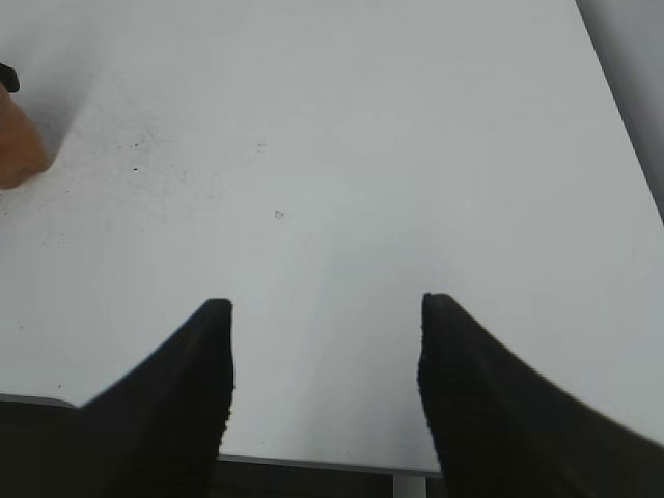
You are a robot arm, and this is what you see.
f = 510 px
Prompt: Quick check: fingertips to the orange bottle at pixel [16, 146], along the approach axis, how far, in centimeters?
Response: About 30.5 cm

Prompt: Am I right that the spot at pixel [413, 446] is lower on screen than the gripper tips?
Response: Yes

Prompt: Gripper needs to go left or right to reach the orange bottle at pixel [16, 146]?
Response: Left

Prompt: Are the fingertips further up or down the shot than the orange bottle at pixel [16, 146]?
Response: Down

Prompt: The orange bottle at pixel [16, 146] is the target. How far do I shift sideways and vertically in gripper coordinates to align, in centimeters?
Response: Left 24.2 cm and down 3.5 cm

